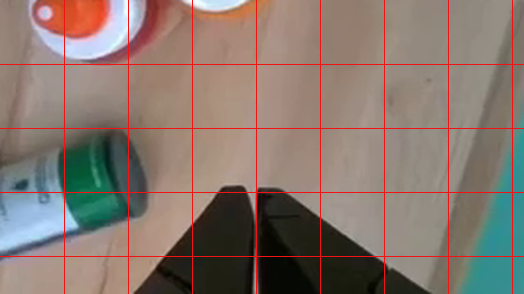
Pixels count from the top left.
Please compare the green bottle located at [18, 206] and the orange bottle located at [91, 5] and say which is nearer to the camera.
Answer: The orange bottle.
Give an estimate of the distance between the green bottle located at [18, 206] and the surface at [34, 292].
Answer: 0.063 metres.
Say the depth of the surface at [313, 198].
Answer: 0.266 metres.
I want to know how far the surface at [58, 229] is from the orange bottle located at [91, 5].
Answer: 0.113 metres.
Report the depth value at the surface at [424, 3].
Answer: 0.246 metres.
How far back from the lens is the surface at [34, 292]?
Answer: 0.277 metres.
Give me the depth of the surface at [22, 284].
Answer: 0.276 metres.
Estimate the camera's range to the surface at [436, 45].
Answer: 0.250 metres.
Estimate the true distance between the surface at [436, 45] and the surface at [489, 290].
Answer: 0.104 metres.
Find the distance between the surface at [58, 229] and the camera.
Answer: 0.232 metres.
